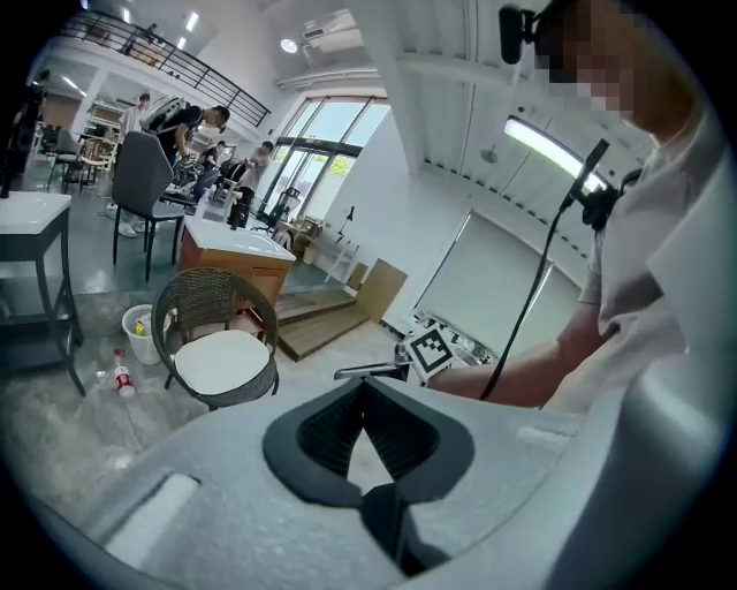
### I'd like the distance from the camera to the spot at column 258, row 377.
It's roughly 619mm from the lens.

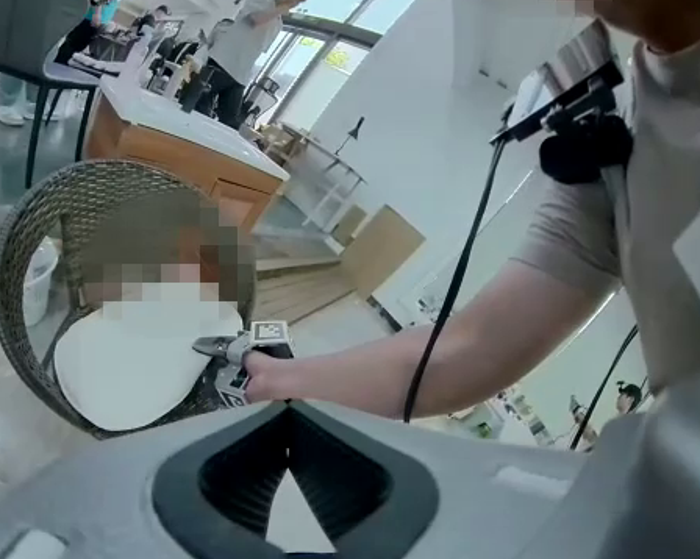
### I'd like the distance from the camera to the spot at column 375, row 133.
It's roughly 2608mm from the lens.

